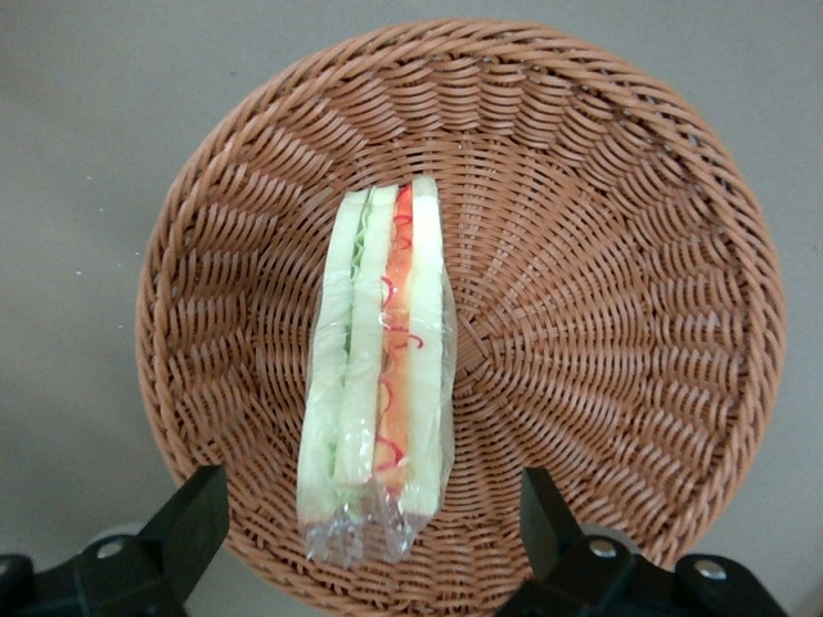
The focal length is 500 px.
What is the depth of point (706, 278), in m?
0.231
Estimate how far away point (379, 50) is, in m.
0.201
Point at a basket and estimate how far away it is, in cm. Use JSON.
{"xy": [612, 262], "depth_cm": 25.5}
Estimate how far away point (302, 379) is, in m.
0.275
